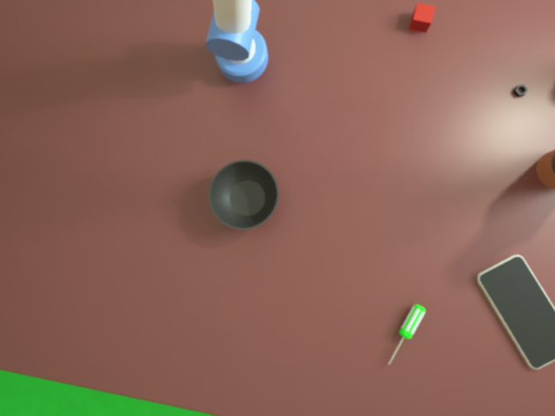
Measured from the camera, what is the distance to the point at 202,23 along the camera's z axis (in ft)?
2.350

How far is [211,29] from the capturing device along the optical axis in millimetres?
585

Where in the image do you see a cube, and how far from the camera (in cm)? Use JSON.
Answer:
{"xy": [421, 17], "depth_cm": 66.2}

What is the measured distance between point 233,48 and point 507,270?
0.514 m

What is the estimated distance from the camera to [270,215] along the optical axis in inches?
24.63

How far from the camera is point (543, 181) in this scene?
25.36 inches

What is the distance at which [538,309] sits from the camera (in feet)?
2.036

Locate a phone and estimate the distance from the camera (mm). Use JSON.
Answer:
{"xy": [526, 312], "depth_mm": 621}

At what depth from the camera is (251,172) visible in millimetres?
664

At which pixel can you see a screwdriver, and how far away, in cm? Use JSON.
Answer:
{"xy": [410, 325], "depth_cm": 62.0}

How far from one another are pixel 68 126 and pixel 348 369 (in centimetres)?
60.9

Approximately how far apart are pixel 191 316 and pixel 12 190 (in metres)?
0.379

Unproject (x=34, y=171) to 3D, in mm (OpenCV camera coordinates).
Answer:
(-418, -63, 707)

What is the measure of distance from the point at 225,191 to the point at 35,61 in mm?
420

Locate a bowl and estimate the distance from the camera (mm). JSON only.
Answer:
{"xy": [244, 194], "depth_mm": 673}

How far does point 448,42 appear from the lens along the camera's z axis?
0.683 m

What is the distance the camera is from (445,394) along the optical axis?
62.3cm

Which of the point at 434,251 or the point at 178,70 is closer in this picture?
the point at 434,251

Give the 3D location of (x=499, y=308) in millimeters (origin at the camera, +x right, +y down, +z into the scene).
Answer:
(325, 147, 624)
